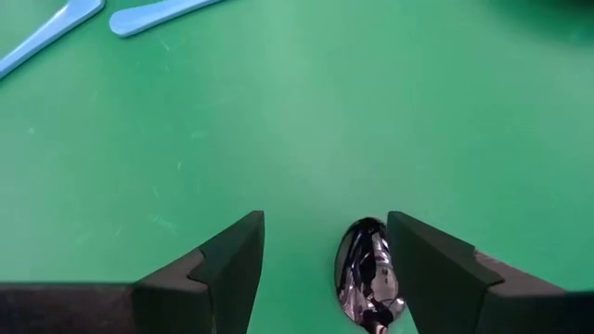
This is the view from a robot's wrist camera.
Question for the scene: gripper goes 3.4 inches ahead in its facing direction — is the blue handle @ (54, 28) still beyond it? yes
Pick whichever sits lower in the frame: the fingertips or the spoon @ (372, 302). the spoon @ (372, 302)
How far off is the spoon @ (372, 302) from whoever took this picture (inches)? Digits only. 6.1
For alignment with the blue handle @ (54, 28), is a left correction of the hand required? yes
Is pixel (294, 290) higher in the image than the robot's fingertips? no
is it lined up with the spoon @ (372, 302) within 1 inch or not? no
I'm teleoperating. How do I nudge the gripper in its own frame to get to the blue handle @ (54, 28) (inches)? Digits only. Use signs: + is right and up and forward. (-7.7, 3.0, 5.9)
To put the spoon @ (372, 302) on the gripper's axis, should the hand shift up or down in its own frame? down
